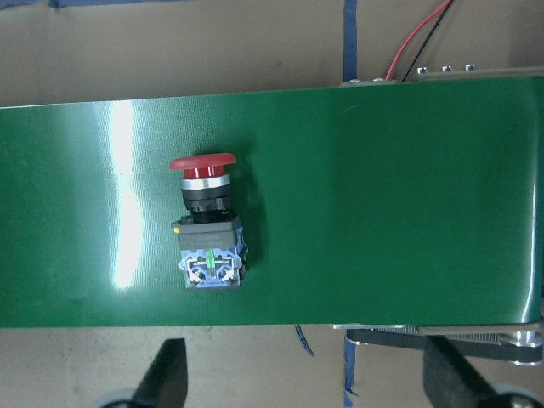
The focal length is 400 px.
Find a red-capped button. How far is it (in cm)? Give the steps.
Location: (205, 166)
Edge pixels: (201, 154), (204, 177)
Span in pixels = sqrt((204 - 201)^2 + (177 - 154)^2) = 23 px
Physical span ≈ 1.4 cm
Distance from the camera = focal length * physical span / span in pixels = 400 * 1.4 / 23 = 24.3 cm
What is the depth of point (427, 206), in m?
0.248
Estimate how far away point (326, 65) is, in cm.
30.7
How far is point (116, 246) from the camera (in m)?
0.267
